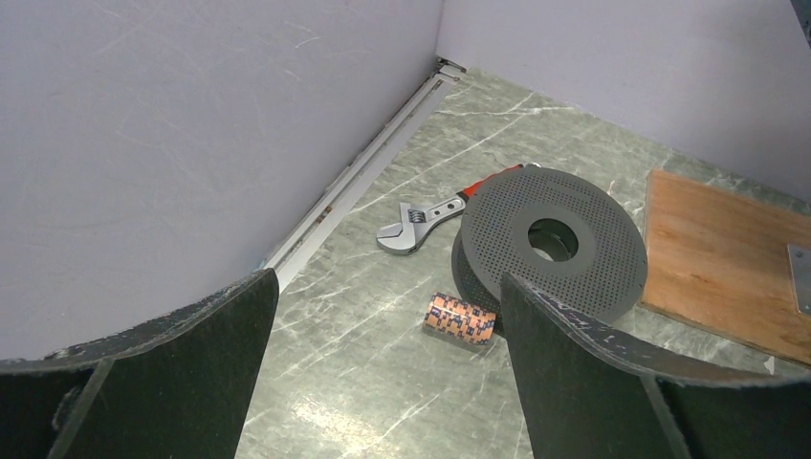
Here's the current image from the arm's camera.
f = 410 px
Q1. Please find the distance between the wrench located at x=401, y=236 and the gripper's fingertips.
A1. approx. 34.1cm

